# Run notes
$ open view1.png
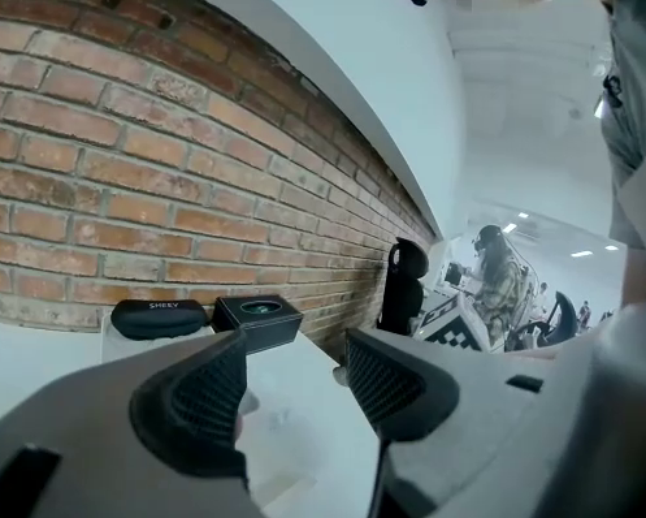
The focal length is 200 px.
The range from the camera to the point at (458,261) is four thousand three hundred fifty-six millimetres.
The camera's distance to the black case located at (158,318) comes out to two hundred thirty-seven millimetres.
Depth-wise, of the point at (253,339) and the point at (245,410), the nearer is the point at (245,410).
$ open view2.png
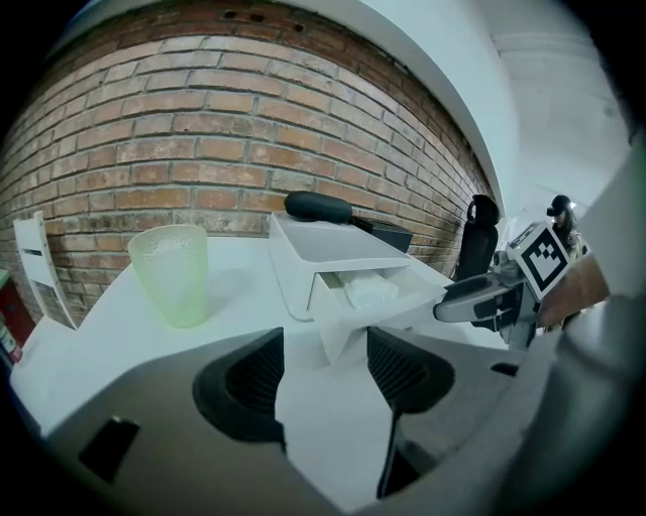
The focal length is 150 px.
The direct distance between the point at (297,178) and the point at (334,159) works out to one hundred twenty millimetres.
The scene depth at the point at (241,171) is three hundred six millimetres.
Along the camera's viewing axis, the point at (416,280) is one hundred seventy-one millimetres out.
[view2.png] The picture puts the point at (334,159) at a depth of three hundred eighty-four millimetres.
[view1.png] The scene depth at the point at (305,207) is five hundred fifty-seven millimetres.
